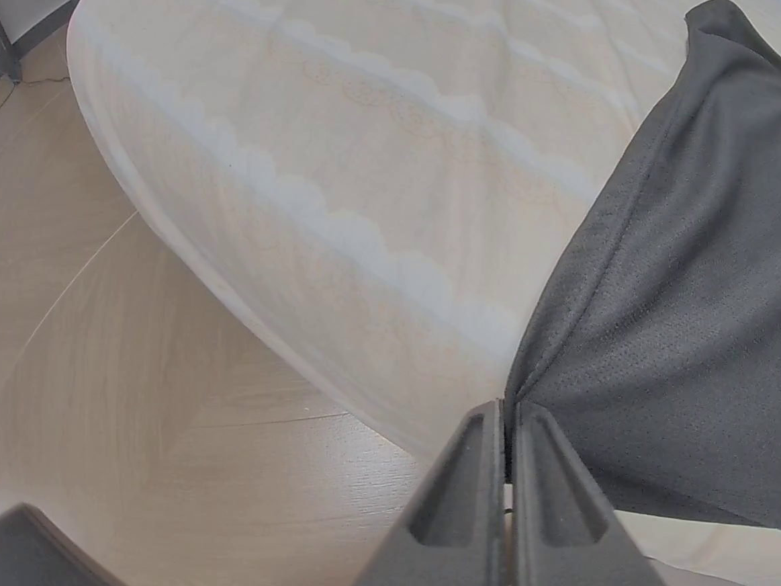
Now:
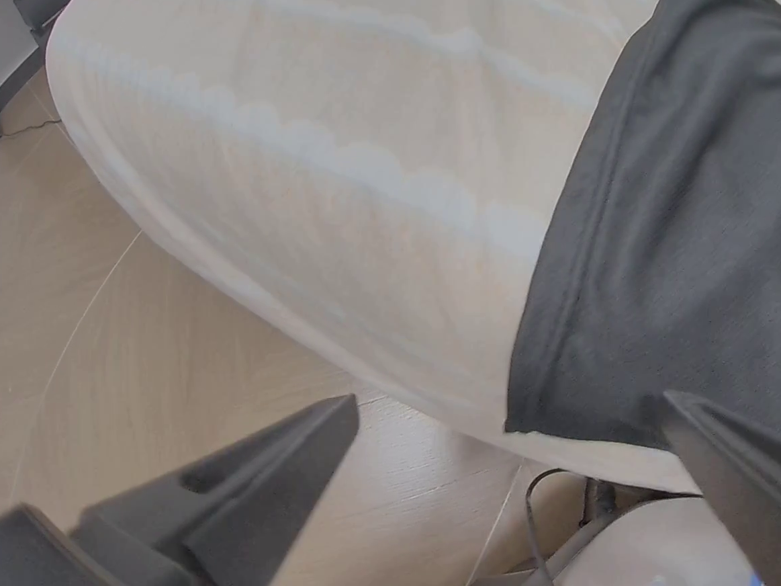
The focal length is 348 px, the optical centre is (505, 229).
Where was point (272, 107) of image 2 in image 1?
[270, 156]
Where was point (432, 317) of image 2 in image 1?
[399, 388]
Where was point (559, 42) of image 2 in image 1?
[566, 116]
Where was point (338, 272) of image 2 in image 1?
[317, 329]
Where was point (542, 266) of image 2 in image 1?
[507, 364]
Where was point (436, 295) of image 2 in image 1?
[404, 371]
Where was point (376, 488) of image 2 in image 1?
[335, 499]
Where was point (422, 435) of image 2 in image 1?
[387, 455]
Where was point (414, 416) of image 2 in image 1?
[382, 436]
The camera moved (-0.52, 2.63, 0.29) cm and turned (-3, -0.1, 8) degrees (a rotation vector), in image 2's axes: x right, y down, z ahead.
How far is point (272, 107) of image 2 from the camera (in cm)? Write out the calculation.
Same point in image 1: (270, 156)
Lens distortion: too large to triangulate
Estimated depth ≈ 12.1 cm
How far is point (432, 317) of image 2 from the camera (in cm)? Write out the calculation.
Same point in image 1: (399, 388)
Lens distortion: too large to triangulate
Estimated depth ≈ 11.9 cm
